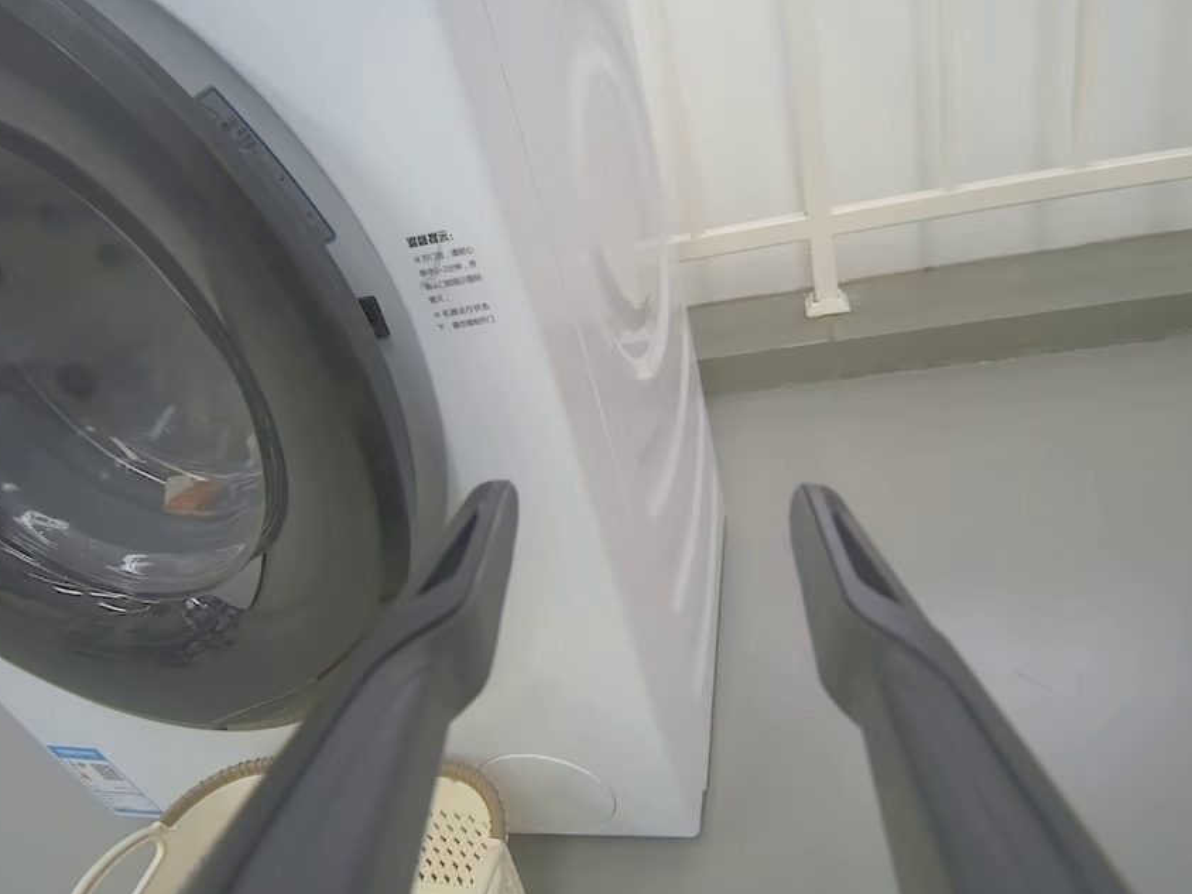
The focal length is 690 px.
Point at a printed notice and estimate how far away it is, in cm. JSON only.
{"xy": [448, 273], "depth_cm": 30.6}
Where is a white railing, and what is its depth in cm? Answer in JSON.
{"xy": [963, 198], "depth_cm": 99.0}
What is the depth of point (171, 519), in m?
0.48
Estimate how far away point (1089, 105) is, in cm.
94.9
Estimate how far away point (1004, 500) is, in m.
0.77
